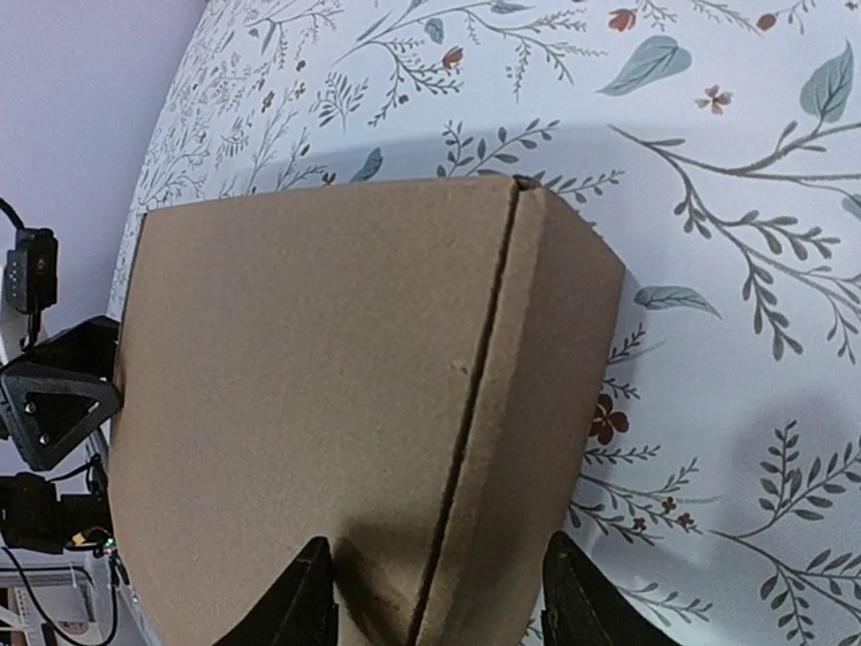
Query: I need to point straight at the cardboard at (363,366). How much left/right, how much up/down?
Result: 1.5 cm to the left; 3.8 cm up
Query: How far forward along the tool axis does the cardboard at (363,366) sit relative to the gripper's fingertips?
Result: 2.0 cm
